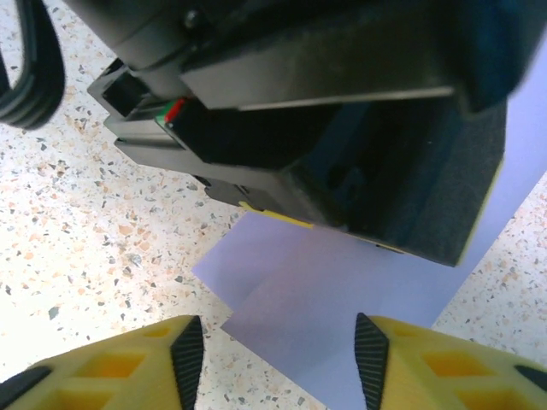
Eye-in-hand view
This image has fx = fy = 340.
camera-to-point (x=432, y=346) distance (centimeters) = 7.0
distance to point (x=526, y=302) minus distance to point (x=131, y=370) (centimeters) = 9.9
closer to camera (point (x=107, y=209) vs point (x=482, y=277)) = point (x=107, y=209)
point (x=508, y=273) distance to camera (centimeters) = 17.0
